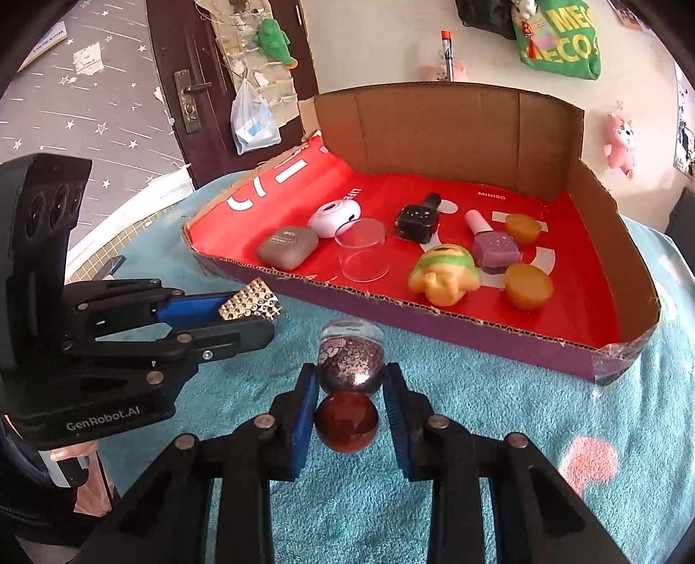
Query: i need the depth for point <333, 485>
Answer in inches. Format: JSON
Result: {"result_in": 4.1}
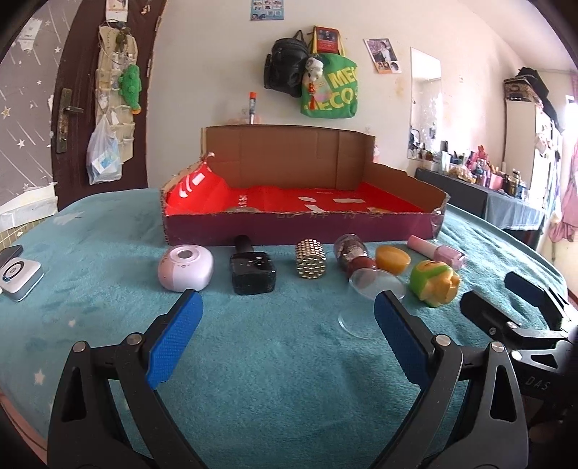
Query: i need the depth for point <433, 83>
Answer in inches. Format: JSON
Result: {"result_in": 44.0}
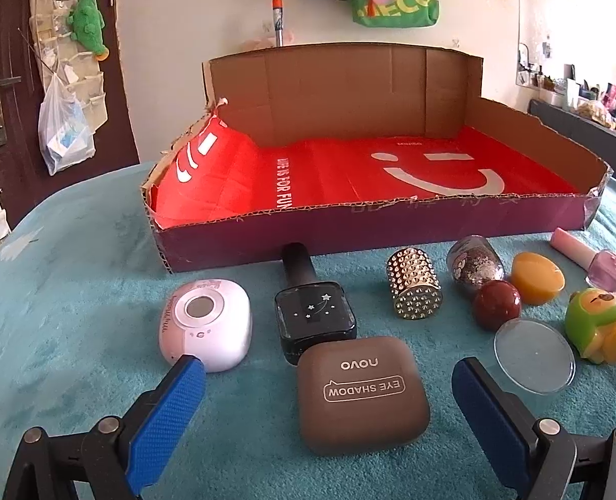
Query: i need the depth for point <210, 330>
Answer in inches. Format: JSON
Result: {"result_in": 5.0}
